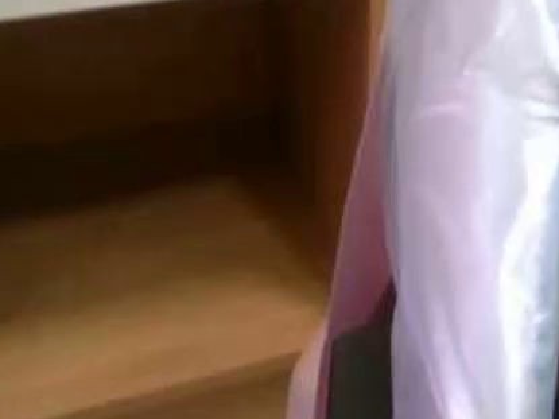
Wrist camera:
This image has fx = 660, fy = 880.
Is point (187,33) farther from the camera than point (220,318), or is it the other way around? point (187,33)
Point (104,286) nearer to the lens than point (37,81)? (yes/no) Yes
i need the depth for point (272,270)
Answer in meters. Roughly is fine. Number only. 0.56
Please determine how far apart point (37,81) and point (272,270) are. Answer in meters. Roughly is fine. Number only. 0.29
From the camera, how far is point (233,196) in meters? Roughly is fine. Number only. 0.63
